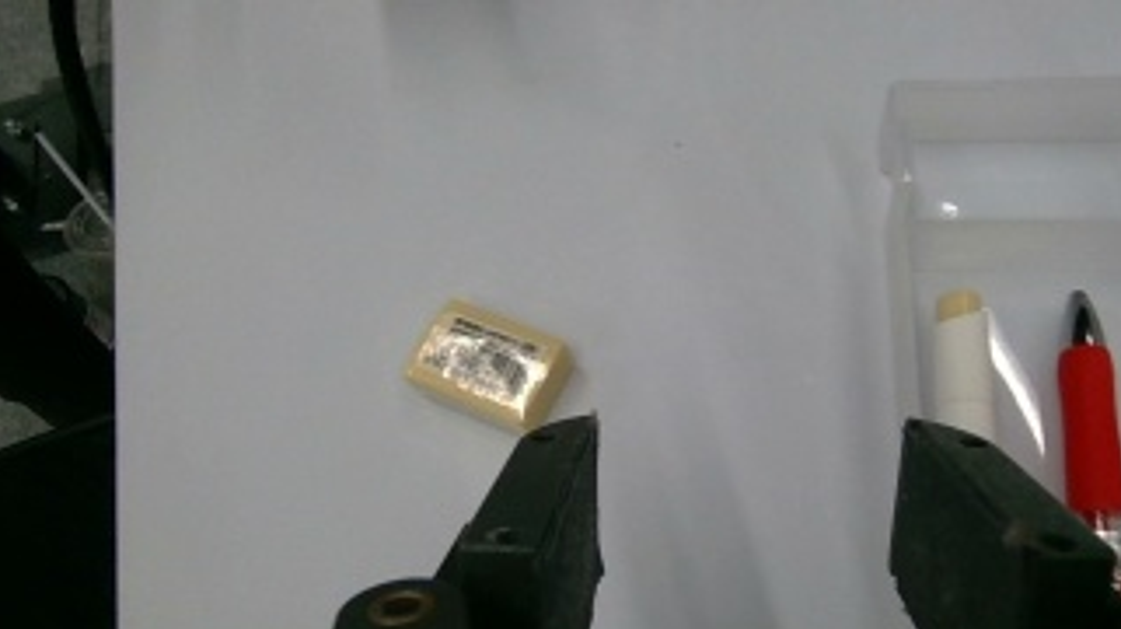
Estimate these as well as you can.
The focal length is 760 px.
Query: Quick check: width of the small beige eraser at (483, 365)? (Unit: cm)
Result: 2.3
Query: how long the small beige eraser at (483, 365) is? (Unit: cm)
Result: 3.5
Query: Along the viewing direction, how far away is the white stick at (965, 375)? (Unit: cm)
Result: 16.5
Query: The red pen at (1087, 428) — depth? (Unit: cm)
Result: 16.1
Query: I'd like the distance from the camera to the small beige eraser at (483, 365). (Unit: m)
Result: 0.176
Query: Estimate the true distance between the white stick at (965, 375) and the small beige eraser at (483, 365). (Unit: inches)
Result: 4.2
